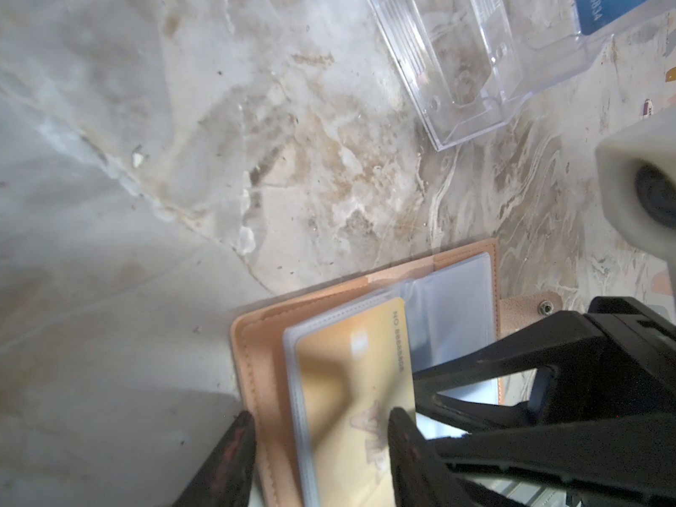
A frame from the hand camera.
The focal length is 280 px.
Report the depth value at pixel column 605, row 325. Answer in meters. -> 0.12
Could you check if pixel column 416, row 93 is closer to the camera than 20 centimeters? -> yep
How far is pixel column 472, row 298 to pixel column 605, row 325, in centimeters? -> 6
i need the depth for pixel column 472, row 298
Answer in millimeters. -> 171
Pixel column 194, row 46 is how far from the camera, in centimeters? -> 8
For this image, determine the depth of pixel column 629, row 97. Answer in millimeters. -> 371
